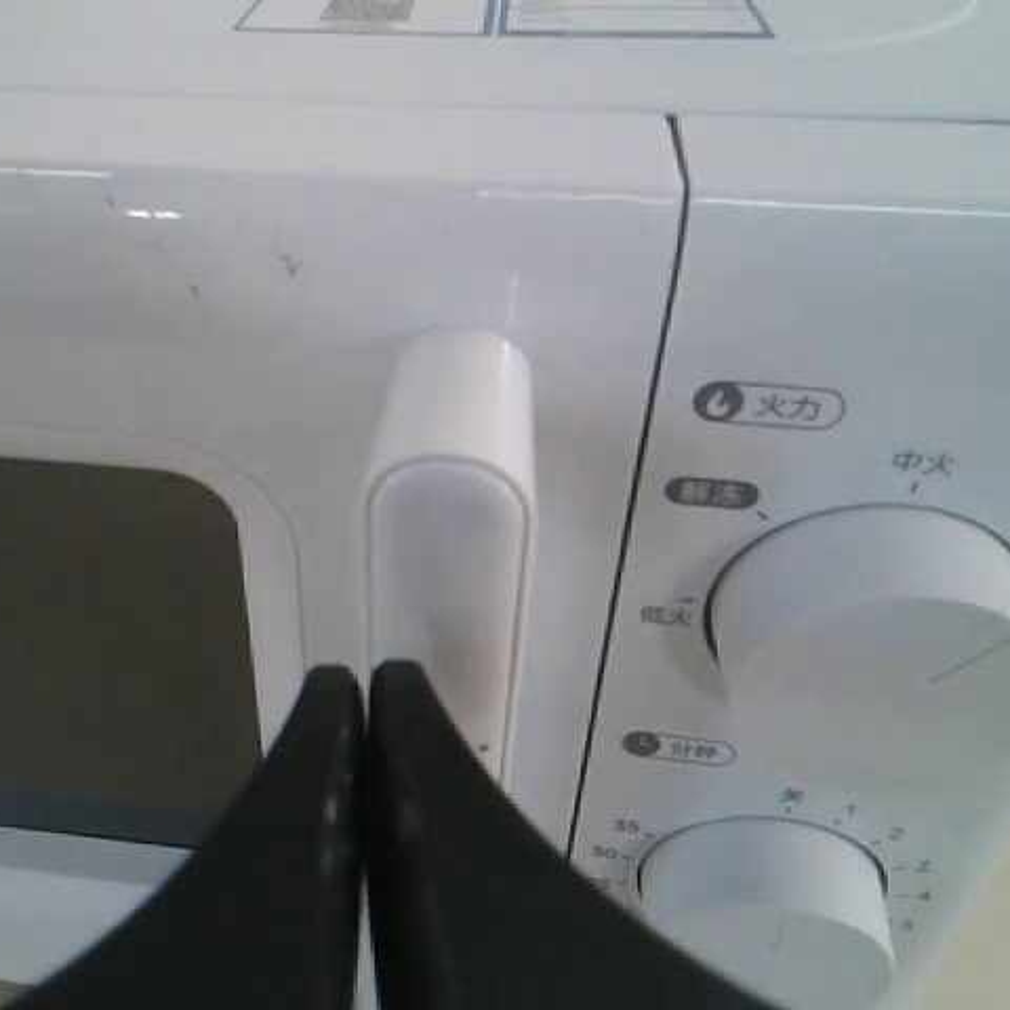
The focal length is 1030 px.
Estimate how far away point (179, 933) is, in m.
0.067
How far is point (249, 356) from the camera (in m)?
0.151
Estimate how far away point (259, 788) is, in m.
0.087
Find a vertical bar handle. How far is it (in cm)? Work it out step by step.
Pixel: (451, 527)
Endpoints: (364, 547), (528, 559)
Span in pixels = sqrt((528 - 364)^2 + (559 - 547)^2) = 164 px
Actual span: about 2.1 cm
Distance from the camera = focal length * actual span / span in pixels = 1030 * 2.1 / 164 = 13.2 cm
